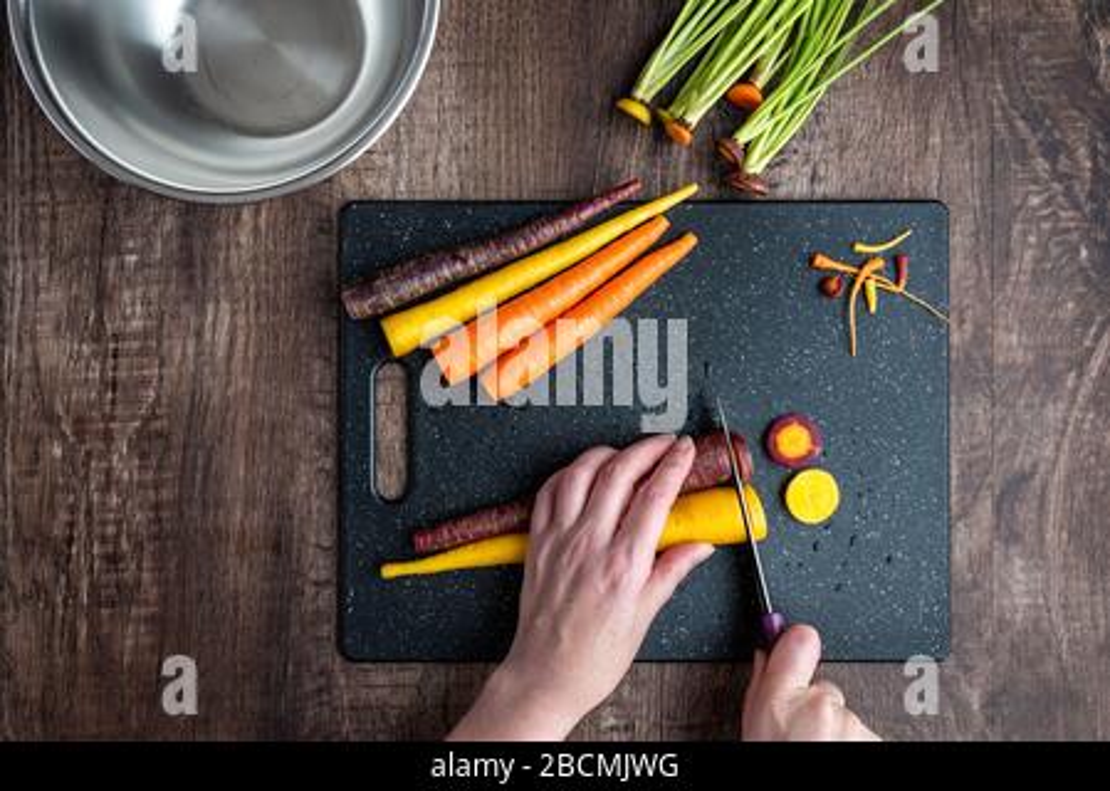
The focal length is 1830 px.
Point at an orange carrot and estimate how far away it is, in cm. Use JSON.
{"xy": [540, 307], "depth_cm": 110.9}
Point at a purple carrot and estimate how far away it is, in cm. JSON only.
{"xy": [522, 507], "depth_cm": 111.7}
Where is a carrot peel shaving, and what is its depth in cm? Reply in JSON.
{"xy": [856, 295], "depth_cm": 112.0}
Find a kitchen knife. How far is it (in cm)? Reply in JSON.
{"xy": [757, 564], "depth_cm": 111.0}
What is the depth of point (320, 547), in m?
1.132
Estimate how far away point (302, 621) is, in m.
1.133
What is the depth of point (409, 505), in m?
1.127
